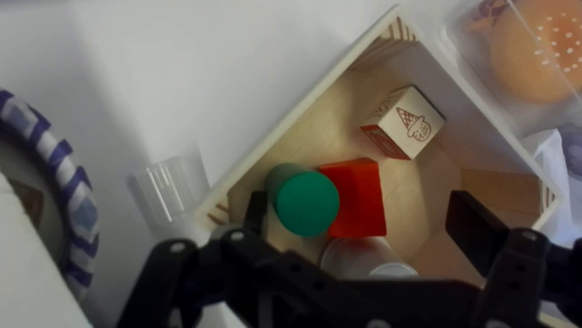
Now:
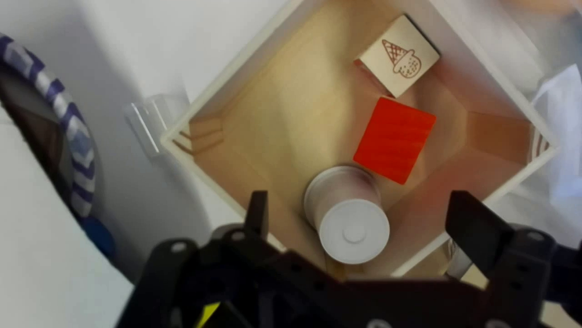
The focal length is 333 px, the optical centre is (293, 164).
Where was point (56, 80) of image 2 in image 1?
[63, 141]
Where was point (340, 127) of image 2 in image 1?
hidden
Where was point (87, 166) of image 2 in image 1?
[91, 240]
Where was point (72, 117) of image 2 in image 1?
[80, 183]
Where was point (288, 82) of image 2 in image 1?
[301, 146]
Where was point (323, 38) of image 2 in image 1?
[333, 107]
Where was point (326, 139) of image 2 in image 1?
hidden
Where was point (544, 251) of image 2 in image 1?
on the gripper
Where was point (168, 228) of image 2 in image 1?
hidden
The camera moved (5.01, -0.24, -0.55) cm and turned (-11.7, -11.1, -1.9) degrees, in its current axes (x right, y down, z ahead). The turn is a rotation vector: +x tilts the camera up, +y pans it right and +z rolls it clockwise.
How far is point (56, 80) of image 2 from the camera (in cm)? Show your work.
Match in image 1: (63, 141)
Lens distortion: small
With the camera's turn undone = (63, 141) rotated by (11.7, 11.1, 1.9) degrees = (144, 71)
Disparity in x = 144 - 56 = 88 px
Pixels from centre = 144 - 293 = -149 px
Depth = (focal length · move right - pixels from centre · move ahead) / disparity = (333 · 5.01 - (-149) · (-0.55)) / 88 = (1668.33 - 81.95) / 88 = 1586.38 / 88 = 18.0 cm
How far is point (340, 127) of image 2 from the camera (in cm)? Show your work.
Match in image 1: hidden, so can't triangulate
Depth ≈ 21.4 cm
